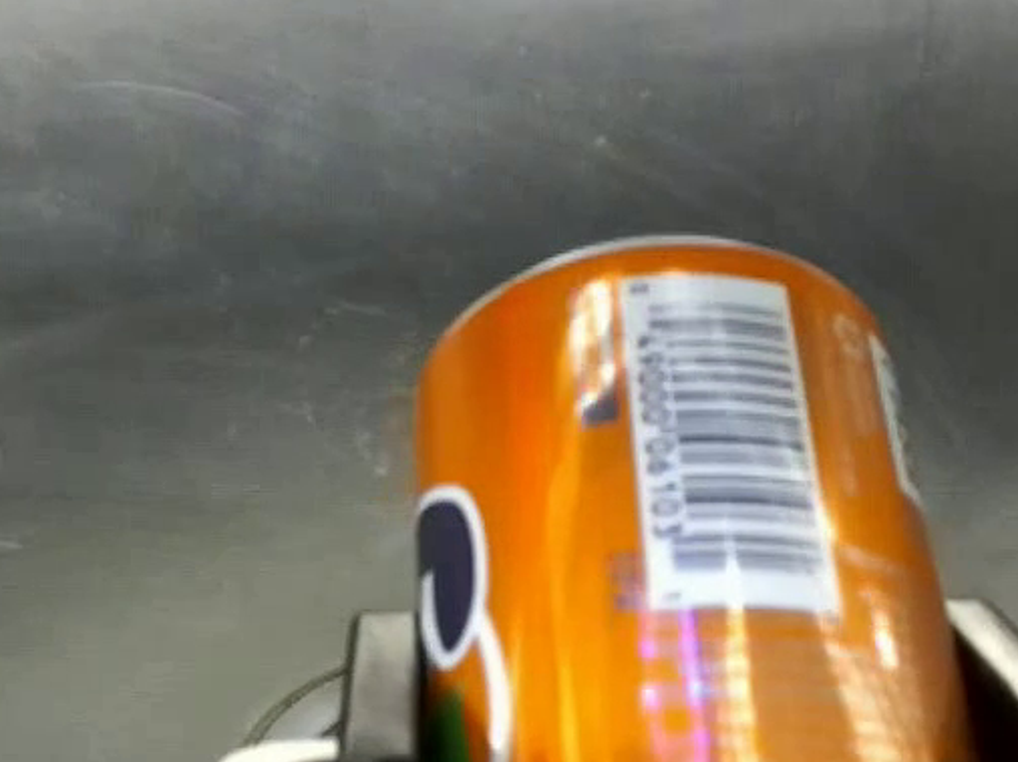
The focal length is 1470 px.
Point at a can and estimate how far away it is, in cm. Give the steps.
Pixel: (693, 626)
Edge pixels: (424, 704), (941, 592)
Size in pixels = √((941 - 424)² + (704 - 592)²) = 529 px
True size ≈ 5.3 cm
Depth = focal length × true size / size in pixels = 1470 × 5.3 / 529 = 14.7 cm
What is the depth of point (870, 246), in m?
0.29
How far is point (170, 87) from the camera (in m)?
0.29
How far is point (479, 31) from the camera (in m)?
0.28
